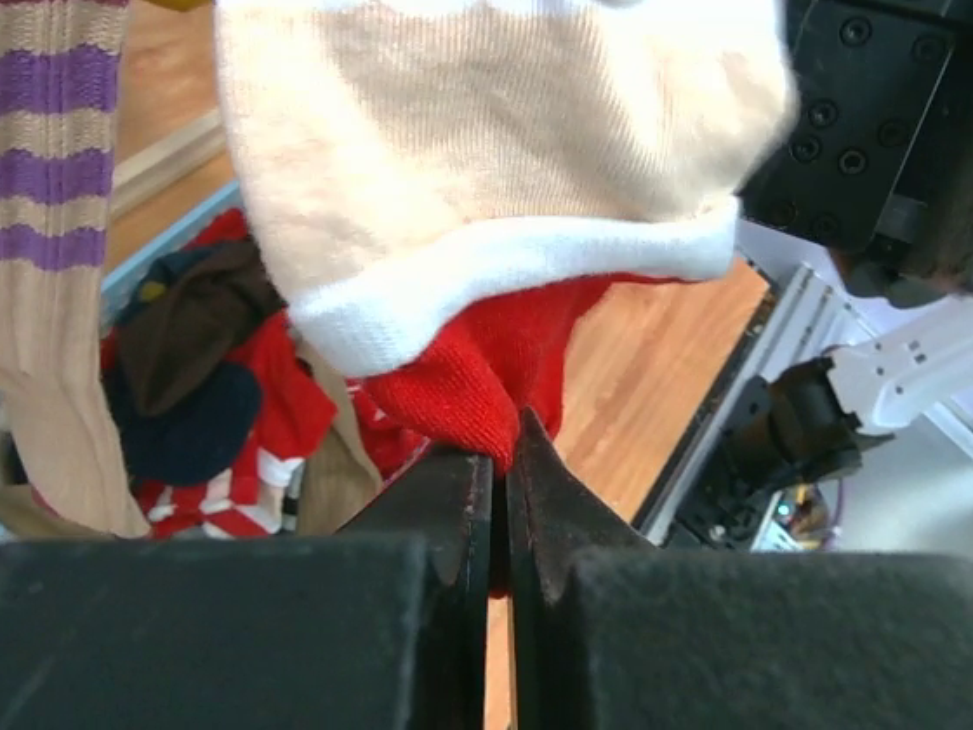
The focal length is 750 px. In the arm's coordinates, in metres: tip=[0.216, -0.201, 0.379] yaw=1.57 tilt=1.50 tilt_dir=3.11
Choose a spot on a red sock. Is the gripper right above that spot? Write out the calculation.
Red sock: at (501, 124)
Where the gripper would land: (499, 413)
Gap right in the image ≈ -0.025 m
Gap up in the image ≈ 0.007 m
Image right, in the arm's axes = (cos(yaw), sin(yaw)) = (cos(1.57), sin(1.57)) = (0.001, 1.000)
Image up, in the arm's axes = (-sin(yaw), cos(yaw)) = (-1.000, 0.001)
Move = gap right · image right + gap up · image up = -0.025 · (0.001, 1.000) + 0.007 · (-1.000, 0.001) = (-0.007, -0.025) m
New position = tip + move = (0.216, -0.201) + (-0.007, -0.025) = (0.209, -0.226) m
Distance to move = √((-0.007)² + (-0.025)²) = 0.026 m
Lined up (within 0.02 m)? 0.026 ≥ 0.02, so no
